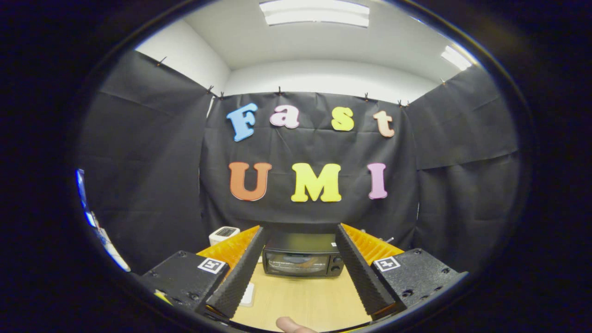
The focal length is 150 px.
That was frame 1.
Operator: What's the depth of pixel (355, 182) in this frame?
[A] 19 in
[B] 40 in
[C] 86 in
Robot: [B] 40 in
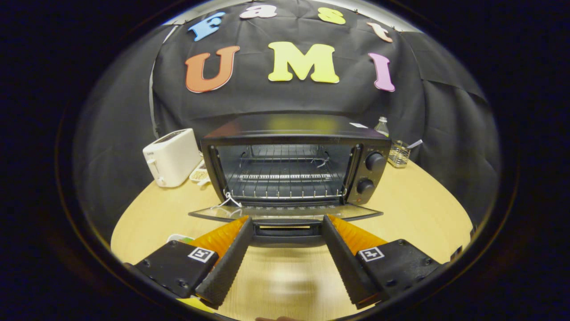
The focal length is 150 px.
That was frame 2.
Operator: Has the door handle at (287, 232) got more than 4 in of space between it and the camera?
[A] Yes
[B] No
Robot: [A] Yes
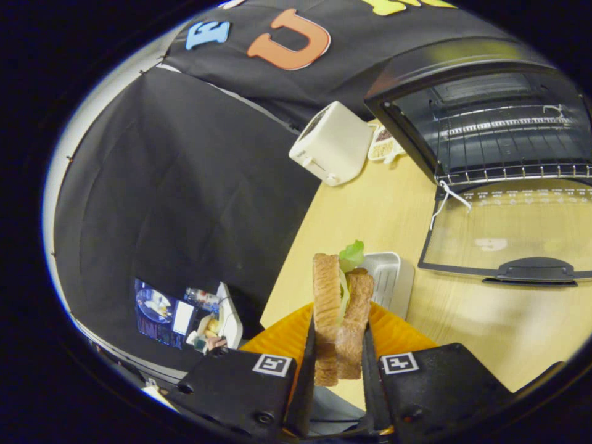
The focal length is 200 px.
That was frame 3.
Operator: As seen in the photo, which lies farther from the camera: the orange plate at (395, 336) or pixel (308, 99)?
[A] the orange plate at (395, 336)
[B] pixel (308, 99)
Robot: [B] pixel (308, 99)
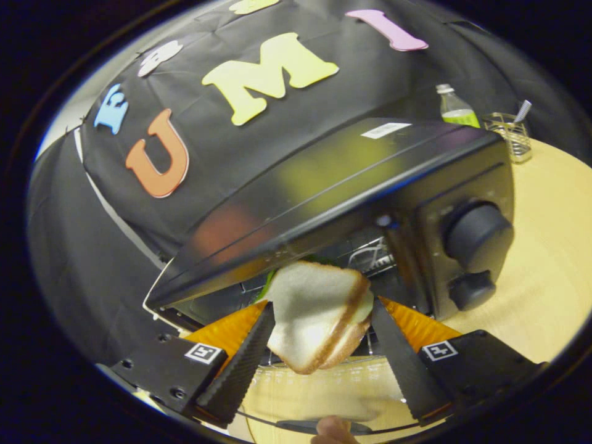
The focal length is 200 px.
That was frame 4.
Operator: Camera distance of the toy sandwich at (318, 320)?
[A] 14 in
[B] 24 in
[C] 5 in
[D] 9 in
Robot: [C] 5 in
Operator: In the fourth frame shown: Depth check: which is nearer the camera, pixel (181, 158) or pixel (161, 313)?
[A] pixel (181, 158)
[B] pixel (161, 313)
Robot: [B] pixel (161, 313)
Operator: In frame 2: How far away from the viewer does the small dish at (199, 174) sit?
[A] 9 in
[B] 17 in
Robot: [B] 17 in
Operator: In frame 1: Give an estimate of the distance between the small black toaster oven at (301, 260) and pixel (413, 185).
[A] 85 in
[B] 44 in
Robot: [B] 44 in
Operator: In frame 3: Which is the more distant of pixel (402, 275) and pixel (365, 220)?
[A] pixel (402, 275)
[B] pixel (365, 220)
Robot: [B] pixel (365, 220)
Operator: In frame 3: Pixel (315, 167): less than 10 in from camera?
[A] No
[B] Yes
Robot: [A] No
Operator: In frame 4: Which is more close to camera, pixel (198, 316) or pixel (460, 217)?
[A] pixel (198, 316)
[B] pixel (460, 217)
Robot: [B] pixel (460, 217)
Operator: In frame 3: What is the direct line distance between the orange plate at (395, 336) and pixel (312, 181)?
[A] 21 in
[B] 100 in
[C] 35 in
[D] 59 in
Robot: [C] 35 in
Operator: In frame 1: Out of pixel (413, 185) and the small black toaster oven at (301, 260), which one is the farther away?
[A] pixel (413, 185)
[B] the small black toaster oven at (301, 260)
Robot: [A] pixel (413, 185)
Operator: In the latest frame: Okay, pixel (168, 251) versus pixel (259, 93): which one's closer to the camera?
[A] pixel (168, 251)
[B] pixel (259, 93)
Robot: [B] pixel (259, 93)
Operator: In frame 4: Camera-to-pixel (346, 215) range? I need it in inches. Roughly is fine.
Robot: 3 in
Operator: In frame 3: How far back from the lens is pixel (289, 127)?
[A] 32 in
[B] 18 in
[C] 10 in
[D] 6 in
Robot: [A] 32 in
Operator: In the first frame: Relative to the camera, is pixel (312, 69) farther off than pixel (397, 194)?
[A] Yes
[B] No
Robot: [A] Yes
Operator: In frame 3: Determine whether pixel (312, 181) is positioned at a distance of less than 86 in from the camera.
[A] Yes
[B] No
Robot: [A] Yes
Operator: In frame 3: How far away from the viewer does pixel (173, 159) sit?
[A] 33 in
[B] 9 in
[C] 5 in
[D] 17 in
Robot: [A] 33 in
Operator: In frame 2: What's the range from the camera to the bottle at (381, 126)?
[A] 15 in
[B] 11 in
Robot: [A] 15 in
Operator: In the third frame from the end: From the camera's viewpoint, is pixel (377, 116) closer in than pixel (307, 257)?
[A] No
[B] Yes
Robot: [A] No
